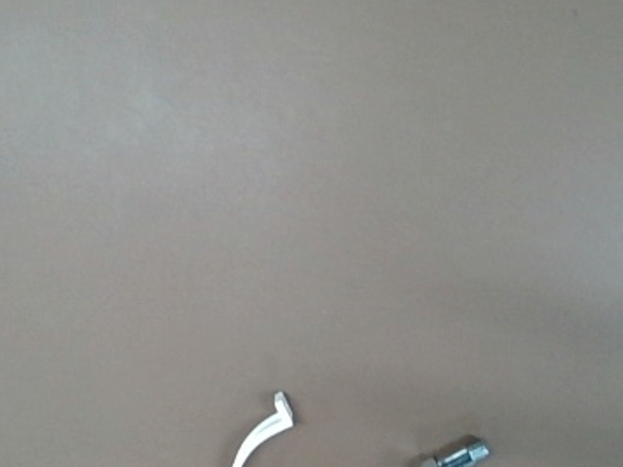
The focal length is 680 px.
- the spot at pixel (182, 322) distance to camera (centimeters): 60.5
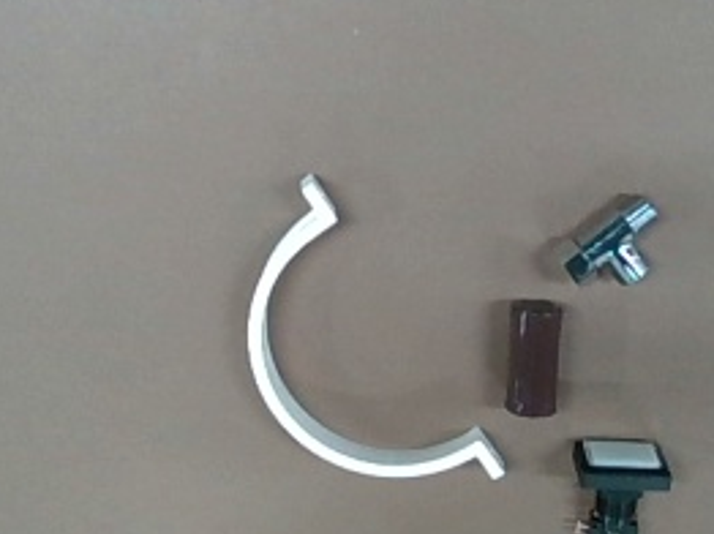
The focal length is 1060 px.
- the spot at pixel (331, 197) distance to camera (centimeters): 58.9
